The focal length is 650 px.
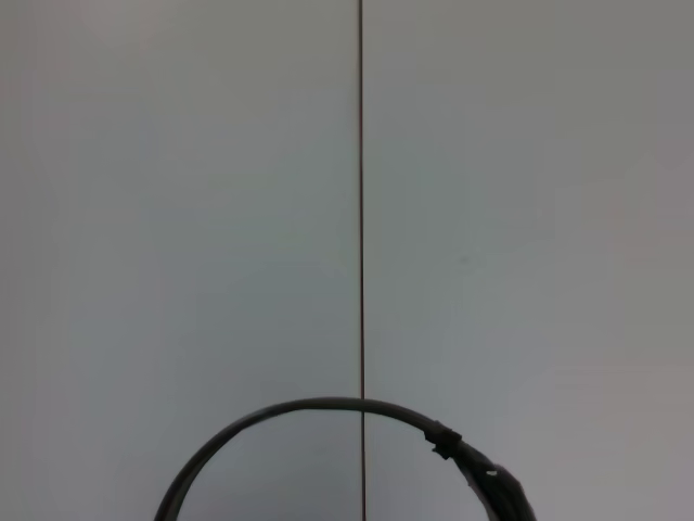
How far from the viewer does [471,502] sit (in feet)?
1.55

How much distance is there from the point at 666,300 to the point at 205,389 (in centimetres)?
33.8

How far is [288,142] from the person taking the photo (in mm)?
490

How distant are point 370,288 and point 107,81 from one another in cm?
25.3

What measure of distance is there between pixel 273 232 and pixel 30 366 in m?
0.21

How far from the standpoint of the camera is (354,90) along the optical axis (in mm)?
487

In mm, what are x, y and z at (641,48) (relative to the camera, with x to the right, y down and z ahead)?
(205, -153, 474)

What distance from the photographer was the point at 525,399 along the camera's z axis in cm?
47.2

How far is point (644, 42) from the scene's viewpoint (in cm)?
47.4

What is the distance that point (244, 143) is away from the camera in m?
0.49

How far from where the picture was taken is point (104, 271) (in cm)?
50.0

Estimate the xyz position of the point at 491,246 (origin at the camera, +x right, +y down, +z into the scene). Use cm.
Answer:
(10.0, -1.1, 47.7)

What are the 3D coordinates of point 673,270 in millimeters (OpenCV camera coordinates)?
(225, 6, 468)

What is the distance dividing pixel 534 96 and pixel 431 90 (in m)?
0.07

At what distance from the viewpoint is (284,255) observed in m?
0.49

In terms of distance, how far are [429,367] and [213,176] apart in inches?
8.46

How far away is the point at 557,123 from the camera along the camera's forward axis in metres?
0.48

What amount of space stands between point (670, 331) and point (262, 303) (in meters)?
0.29
